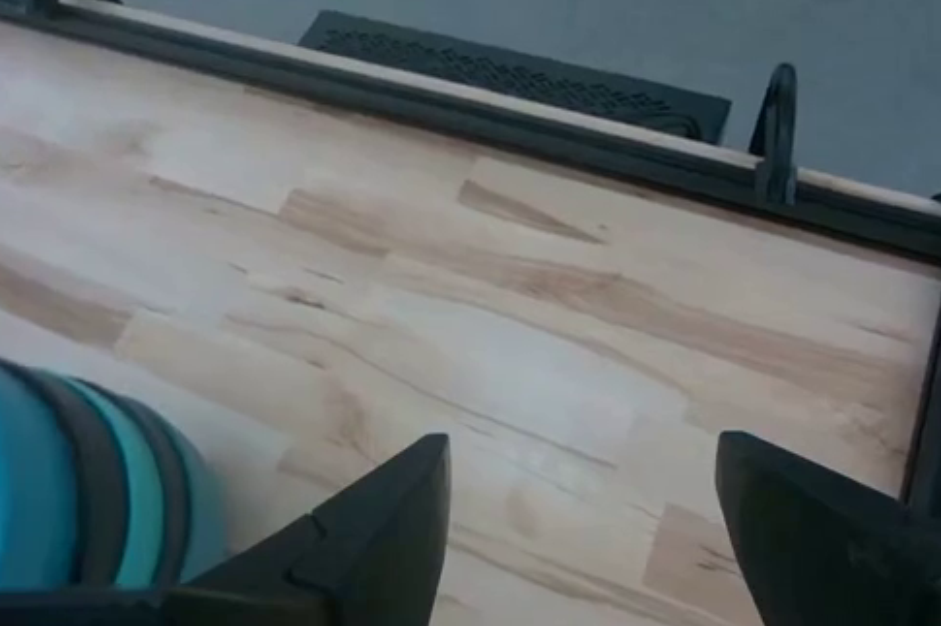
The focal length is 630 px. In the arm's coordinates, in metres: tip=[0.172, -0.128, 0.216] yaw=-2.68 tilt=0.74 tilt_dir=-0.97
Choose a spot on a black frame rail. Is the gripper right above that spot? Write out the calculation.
Black frame rail: at (761, 188)
Spot straight below the gripper: (599, 545)
Gap right in the image ≈ 0.101 m
Gap up in the image ≈ 0.197 m
Image right, in the arm's axes = (cos(yaw), sin(yaw)) = (cos(-2.68), sin(-2.68)) = (-0.895, -0.445)
Image up, in the arm's axes = (-sin(yaw), cos(yaw)) = (0.445, -0.895)
Move = gap right * image right + gap up * image up = 0.101 * (-0.895, -0.445) + 0.197 * (0.445, -0.895) = (-0.003, -0.221) m
New position = tip + move = (0.172, -0.128) + (-0.003, -0.221) = (0.169, -0.349) m
Length of the move = sqrt((-0.003)^2 + (-0.221)^2) = 0.221 m
Lined up (within 0.02 m)? 0.221 >= 0.02, so no
